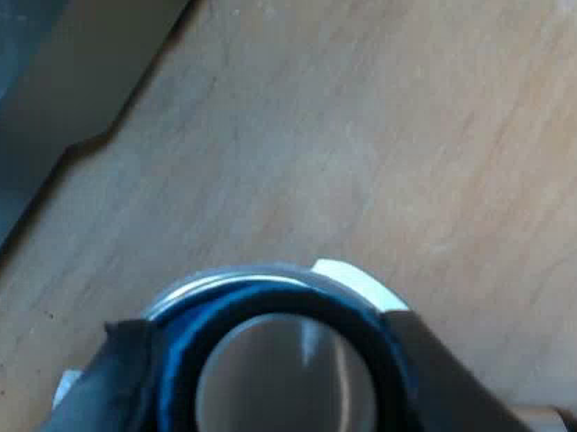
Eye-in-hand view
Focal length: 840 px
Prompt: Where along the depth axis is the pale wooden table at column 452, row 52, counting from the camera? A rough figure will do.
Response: about 9 inches

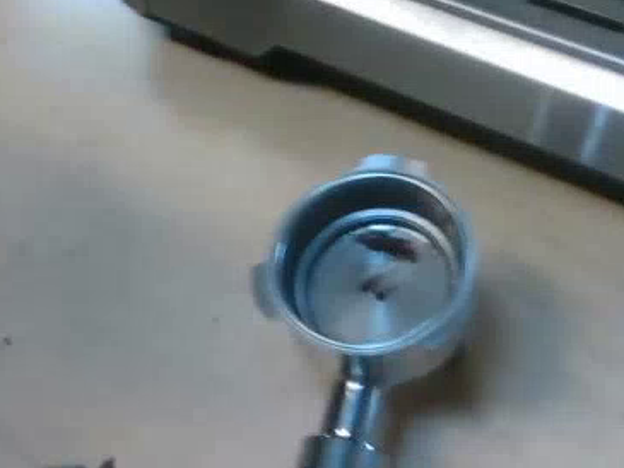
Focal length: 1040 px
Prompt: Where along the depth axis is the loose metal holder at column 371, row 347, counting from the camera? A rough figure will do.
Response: about 11 inches

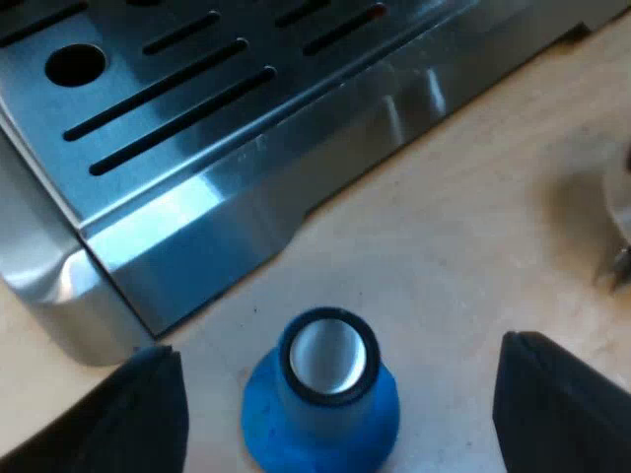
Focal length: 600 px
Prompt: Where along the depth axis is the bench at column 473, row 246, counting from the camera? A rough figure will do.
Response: about 9 inches

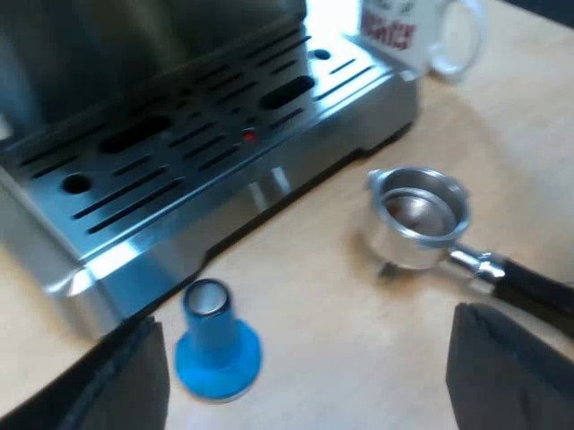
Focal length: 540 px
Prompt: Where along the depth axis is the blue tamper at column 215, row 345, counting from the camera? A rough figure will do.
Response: about 11 inches

